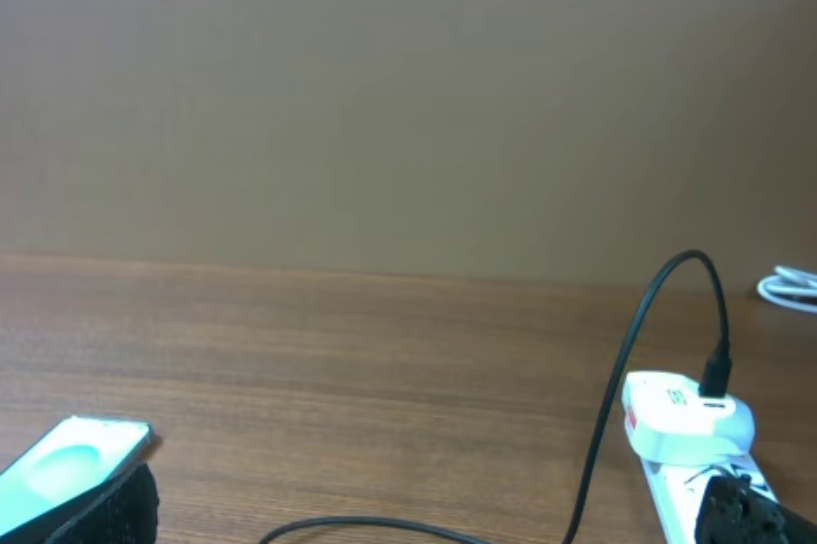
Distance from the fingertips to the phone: thirty-five centimetres.
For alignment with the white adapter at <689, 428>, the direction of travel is right.
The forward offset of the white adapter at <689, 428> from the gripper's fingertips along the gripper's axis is nineteen centimetres.
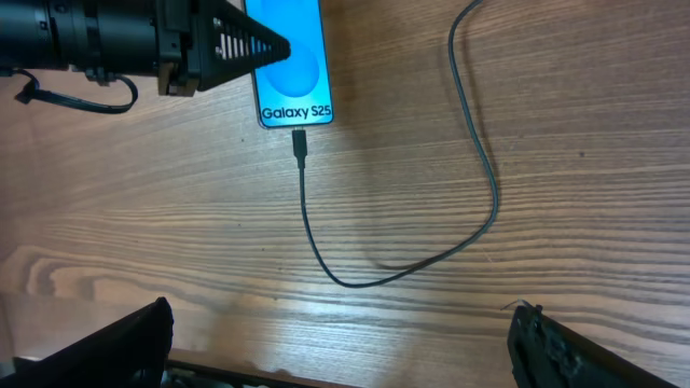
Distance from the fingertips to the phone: twenty-five centimetres.
